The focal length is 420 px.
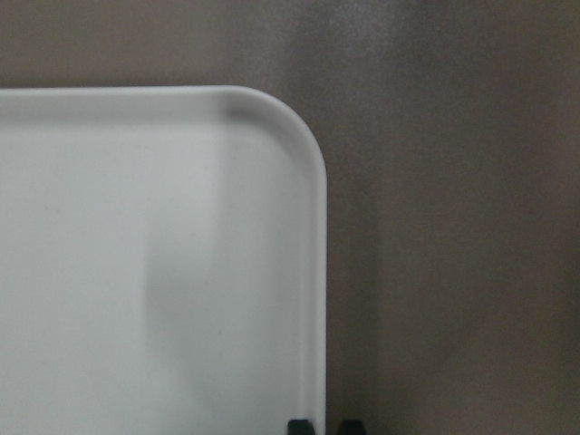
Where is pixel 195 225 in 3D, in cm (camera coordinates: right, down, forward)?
(-3.6, 0.3, 15.8)

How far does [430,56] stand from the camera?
6.16 inches

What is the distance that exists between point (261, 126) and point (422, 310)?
0.296ft

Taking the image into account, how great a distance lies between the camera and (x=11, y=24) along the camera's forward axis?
16.6 centimetres

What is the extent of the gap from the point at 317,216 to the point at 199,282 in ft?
0.17

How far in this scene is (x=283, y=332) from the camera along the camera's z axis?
0.15m

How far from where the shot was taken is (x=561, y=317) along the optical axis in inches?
5.92

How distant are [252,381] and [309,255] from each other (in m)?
0.05

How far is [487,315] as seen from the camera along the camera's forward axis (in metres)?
0.15

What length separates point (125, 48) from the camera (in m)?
0.16

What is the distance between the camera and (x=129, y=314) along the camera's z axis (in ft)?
0.52

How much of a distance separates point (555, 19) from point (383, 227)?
10.0cm

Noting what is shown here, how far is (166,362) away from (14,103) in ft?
0.37

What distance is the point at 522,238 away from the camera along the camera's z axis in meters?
0.15

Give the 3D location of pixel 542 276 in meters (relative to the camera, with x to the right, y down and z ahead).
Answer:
(0.091, 0.022, 0.151)

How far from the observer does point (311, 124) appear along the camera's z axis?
158 mm

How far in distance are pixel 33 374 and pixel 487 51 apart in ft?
0.69

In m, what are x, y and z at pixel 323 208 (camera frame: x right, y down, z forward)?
(0.012, -0.003, 0.152)
